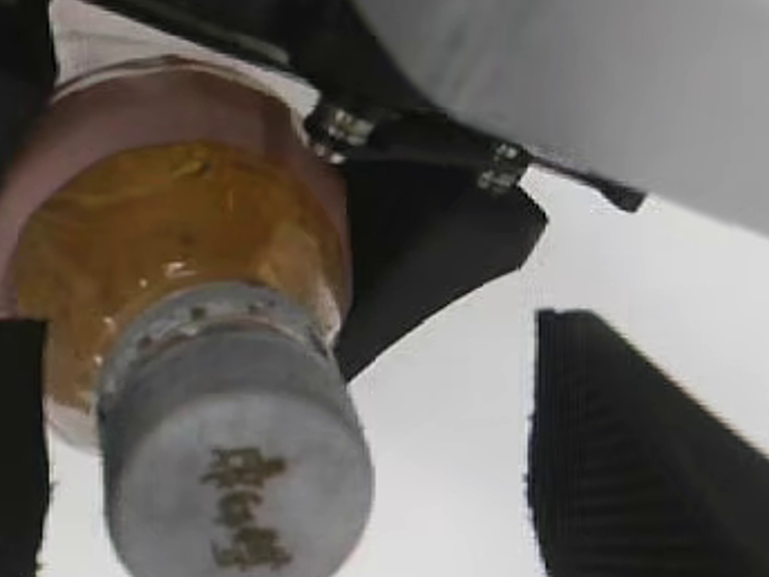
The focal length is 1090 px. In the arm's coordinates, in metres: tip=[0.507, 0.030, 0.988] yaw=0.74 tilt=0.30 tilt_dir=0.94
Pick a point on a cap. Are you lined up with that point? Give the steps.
Cap: pixel (240, 486)
Spot straight below the gripper: (298, 402)
Offset right in the image ≈ -0.008 m
Offset up in the image ≈ -0.005 m
Image right, in the arm's axes = (cos(yaw), sin(yaw)) = (cos(0.74), sin(0.74)) = (0.738, 0.674)
Image up, in the arm's axes = (-sin(yaw), cos(yaw)) = (-0.674, 0.738)
Move = offset right · image right + offset up · image up = -0.008 · (0.738, 0.674) + (-0.005) · (-0.674, 0.738) = (-0.003, -0.009) m
Target = tip + move = (0.507, 0.030) + (-0.003, -0.009) = (0.504, 0.021) m
Distance to move = √((-0.003)² + (-0.009)²) = 0.009 m
Lined up (within 0.02 m)? 0.009 < 0.02, so yes
